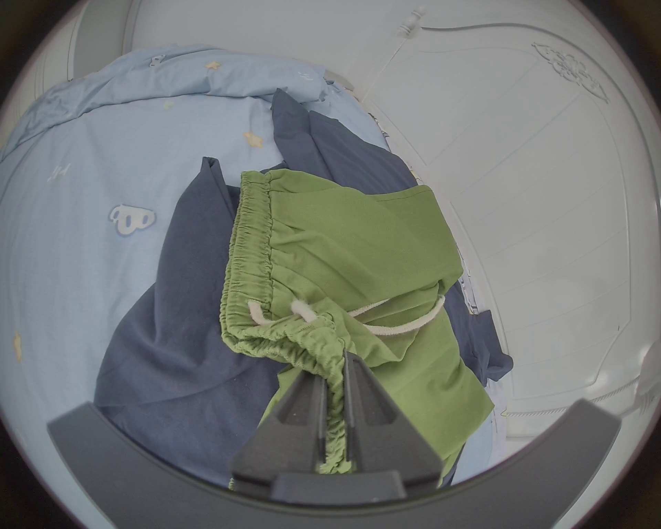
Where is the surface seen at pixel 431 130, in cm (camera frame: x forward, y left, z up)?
(39.0, -29.3, 38.4)

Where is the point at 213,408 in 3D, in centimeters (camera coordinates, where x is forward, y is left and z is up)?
(9.6, 8.7, -10.8)

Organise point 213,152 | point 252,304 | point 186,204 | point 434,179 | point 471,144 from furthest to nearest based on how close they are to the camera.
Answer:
point 434,179, point 471,144, point 213,152, point 186,204, point 252,304

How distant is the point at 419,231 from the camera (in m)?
0.206

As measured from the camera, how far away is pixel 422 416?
0.454ft

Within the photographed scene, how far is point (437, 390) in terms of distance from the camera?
0.152 m

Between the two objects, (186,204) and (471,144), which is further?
(471,144)

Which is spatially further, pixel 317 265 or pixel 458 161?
pixel 458 161

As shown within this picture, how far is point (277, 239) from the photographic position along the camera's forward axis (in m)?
0.147

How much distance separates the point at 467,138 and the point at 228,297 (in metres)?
0.559

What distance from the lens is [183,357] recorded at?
0.098 m

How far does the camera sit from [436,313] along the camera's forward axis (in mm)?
160

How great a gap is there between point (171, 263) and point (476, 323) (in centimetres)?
47.6

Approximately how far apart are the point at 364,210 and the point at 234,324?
0.543 ft

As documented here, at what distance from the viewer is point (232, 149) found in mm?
197

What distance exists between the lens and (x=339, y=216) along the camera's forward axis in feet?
0.585

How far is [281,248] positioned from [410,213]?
0.575 ft

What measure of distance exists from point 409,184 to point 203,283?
42.9cm

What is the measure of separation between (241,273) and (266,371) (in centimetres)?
8.0

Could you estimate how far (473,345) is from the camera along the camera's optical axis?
0.249 m

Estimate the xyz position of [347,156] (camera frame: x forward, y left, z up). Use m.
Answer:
(0.297, -0.034, 0.200)

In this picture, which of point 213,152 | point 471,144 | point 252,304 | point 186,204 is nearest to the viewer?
point 252,304

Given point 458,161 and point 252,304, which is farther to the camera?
point 458,161
